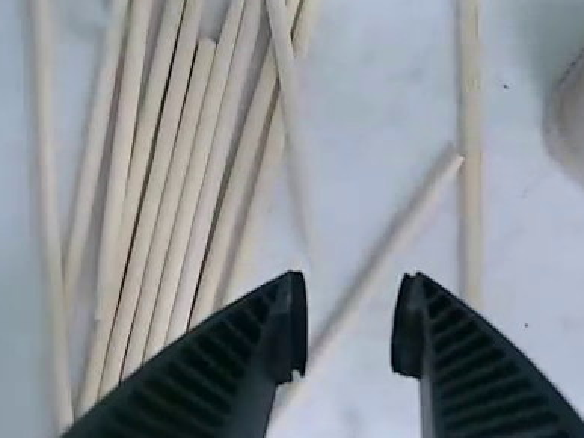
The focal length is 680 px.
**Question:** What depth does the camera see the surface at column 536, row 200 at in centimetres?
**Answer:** 21.8

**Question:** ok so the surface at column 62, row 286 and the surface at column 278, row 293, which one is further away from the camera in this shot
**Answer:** surface at column 62, row 286

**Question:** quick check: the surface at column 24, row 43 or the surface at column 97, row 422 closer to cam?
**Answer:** surface at column 97, row 422

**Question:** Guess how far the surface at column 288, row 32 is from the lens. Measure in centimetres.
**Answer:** 21.3

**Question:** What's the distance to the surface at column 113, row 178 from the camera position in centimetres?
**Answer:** 21.9

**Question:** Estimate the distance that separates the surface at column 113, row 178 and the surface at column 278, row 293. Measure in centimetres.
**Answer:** 10.6

